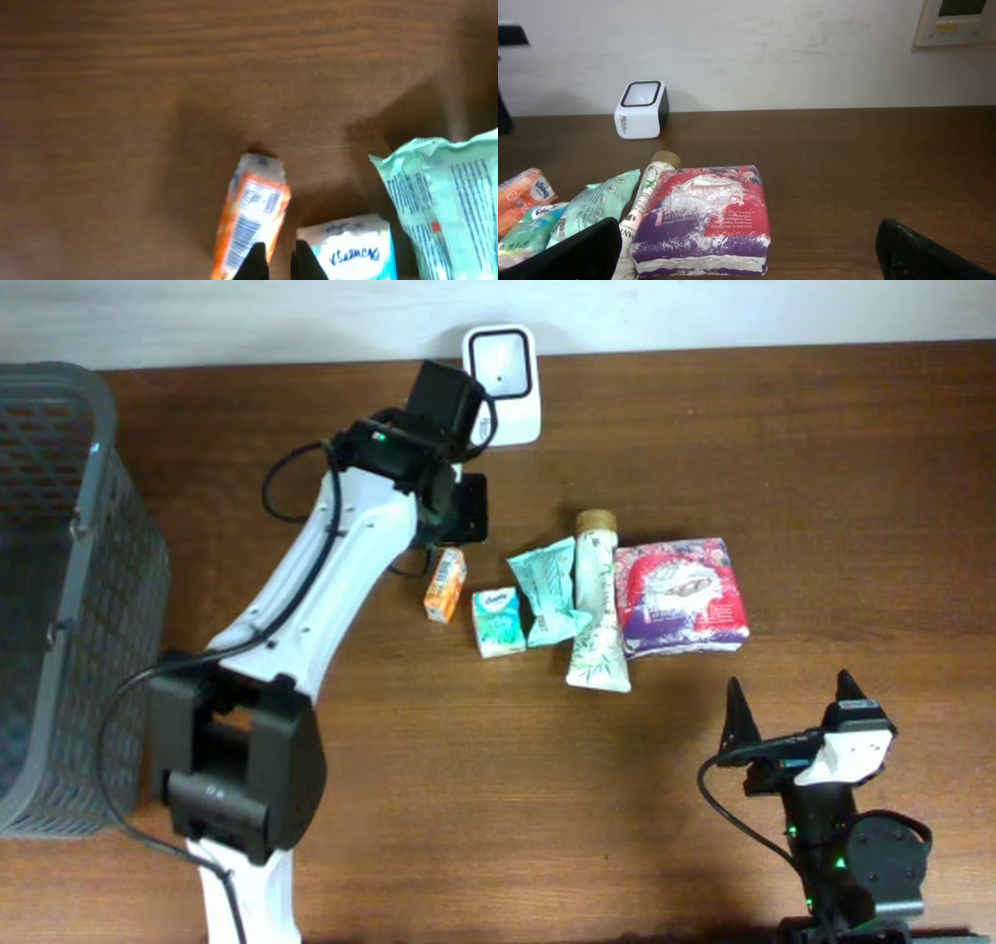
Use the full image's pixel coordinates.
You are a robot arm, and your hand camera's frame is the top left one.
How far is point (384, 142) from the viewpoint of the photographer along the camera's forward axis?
0.211 metres

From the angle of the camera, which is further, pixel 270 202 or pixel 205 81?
pixel 205 81

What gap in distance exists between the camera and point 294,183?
215mm

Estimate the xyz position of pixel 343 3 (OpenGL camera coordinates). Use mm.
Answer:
(58, 83, -202)

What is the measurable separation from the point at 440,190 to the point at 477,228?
2.7cm

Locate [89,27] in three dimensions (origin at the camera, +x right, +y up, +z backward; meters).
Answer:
(-0.092, 0.066, -0.207)

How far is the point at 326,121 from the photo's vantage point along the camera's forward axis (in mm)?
210

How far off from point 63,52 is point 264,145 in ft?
0.424

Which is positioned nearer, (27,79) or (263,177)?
(263,177)

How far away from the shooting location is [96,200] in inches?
8.57

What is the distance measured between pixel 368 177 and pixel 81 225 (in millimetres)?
181

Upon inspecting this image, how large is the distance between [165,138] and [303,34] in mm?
105

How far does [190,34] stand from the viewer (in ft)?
0.676

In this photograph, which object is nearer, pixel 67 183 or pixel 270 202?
pixel 270 202

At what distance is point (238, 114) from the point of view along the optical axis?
0.211 m

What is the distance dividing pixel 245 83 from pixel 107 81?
81mm

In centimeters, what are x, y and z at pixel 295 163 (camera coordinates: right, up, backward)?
(2.9, -1.5, -21.3)

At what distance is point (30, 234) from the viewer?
22.1 centimetres

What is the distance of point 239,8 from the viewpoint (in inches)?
8.03

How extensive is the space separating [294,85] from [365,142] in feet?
0.190

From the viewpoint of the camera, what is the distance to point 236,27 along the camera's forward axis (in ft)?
0.673
